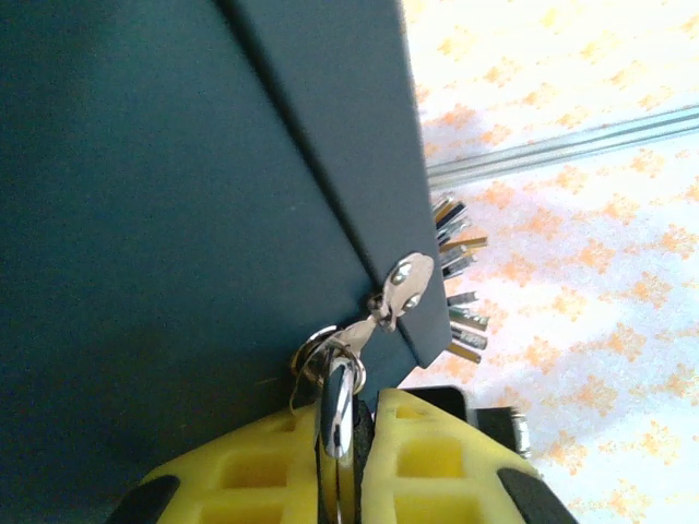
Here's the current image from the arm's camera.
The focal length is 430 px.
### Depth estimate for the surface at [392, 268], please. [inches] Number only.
3.4

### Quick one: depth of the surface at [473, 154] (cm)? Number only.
76.7

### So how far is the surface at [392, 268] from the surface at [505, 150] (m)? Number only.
0.753

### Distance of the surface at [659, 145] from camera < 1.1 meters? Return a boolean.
true

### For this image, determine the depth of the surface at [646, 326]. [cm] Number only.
65.0

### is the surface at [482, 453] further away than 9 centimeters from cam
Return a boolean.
false

